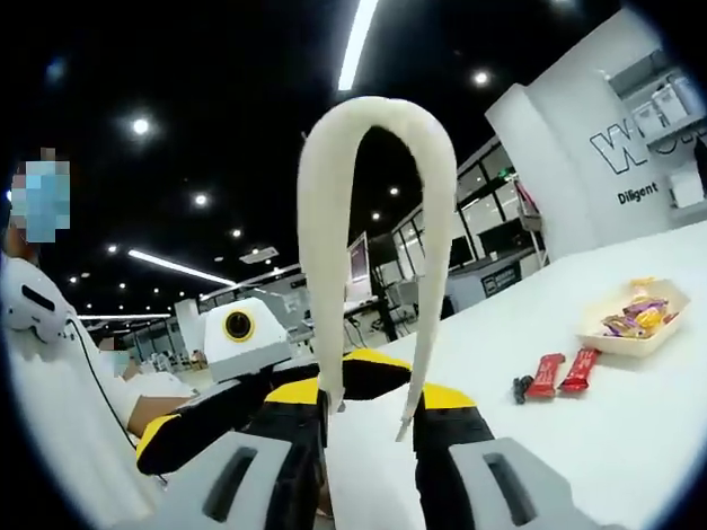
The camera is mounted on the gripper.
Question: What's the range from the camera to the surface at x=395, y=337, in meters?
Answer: 0.964 m

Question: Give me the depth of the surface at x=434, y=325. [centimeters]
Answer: 6.5 cm

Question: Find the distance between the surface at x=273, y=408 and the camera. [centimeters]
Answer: 7.2 cm

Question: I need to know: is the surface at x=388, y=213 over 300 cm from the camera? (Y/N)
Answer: Y

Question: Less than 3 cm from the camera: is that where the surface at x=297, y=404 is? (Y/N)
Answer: N

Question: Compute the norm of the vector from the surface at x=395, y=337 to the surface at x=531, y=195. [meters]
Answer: 2.374 m

